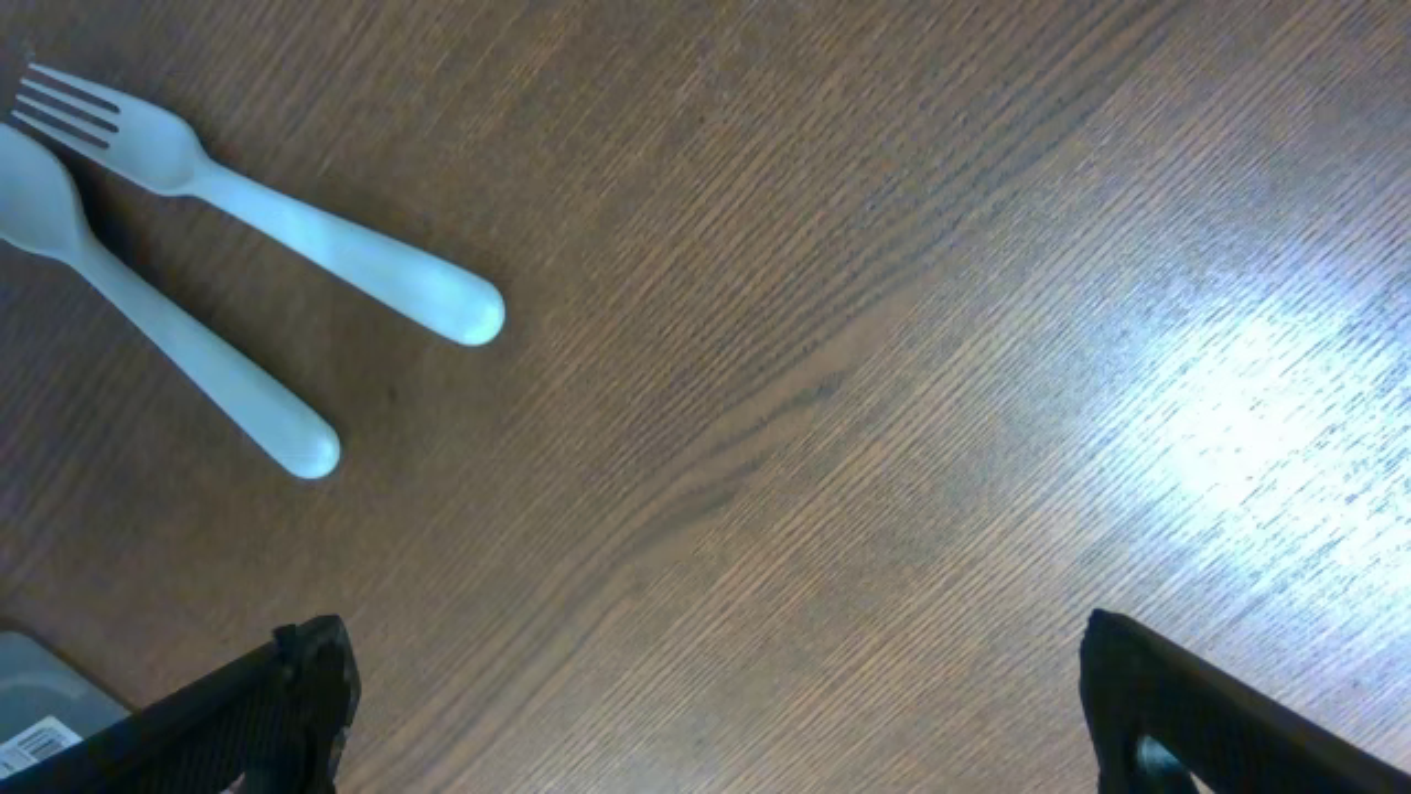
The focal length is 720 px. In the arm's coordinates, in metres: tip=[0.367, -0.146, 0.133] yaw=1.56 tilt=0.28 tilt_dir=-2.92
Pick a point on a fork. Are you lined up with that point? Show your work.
Fork: at (148, 151)
Going straight down, the gripper lands at: (730, 435)
Offset right in the picture ≈ -0.184 m
Offset up in the picture ≈ 0.090 m
Picture right, in the arm's axes = (cos(yaw), sin(yaw)) = (cos(1.56), sin(1.56)) = (0.011, 1.000)
Picture up, in the arm's axes = (-sin(yaw), cos(yaw)) = (-1.000, 0.011)
Move = offset right × picture right + offset up × picture up = -0.184 × (0.011, 1.000) + 0.090 × (-1.000, 0.011) = (-0.092, -0.183) m
New position = tip + move = (0.367, -0.146) + (-0.092, -0.183) = (0.275, -0.329) m
Distance to move = √((-0.092)² + (-0.183)²) = 0.205 m
Lined up (within 0.02 m)? 0.205 ≥ 0.02, so no
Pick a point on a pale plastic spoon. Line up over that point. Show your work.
Pale plastic spoon: at (40, 210)
Going straight down, the gripper lands at: (730, 435)
Offset right in the picture ≈ -0.222 m
Offset up in the picture ≈ 0.073 m
Picture right, in the arm's axes = (cos(yaw), sin(yaw)) = (cos(1.56), sin(1.56)) = (0.011, 1.000)
Picture up, in the arm's axes = (-sin(yaw), cos(yaw)) = (-1.000, 0.011)
Move = offset right × picture right + offset up × picture up = -0.222 × (0.011, 1.000) + 0.073 × (-1.000, 0.011) = (-0.075, -0.221) m
New position = tip + move = (0.367, -0.146) + (-0.075, -0.221) = (0.292, -0.367) m
Distance to move = √((-0.075)² + (-0.221)²) = 0.233 m
Lined up before the move (within 0.02 m)? 0.233 ≥ 0.02, so no
